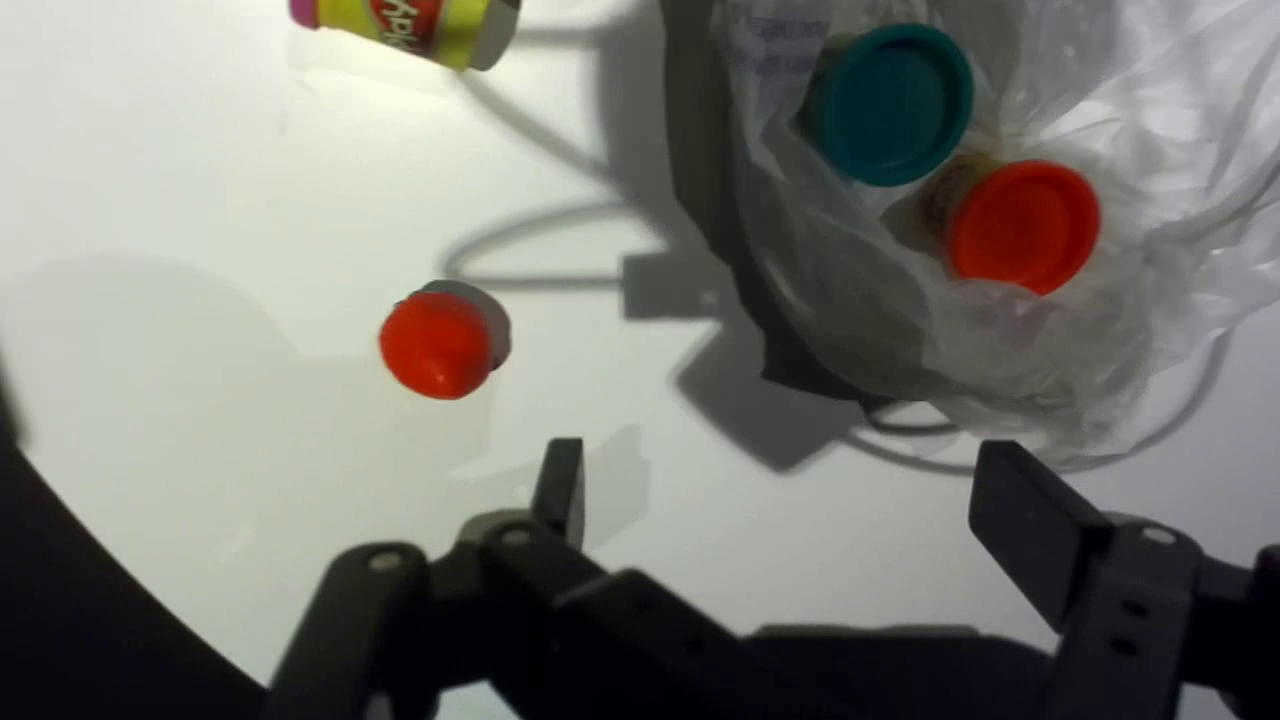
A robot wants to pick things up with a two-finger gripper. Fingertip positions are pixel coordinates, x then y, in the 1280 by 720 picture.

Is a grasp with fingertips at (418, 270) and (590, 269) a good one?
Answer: No

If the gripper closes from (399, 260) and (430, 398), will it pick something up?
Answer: Yes

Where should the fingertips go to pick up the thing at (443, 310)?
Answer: [[417, 245], [463, 409]]

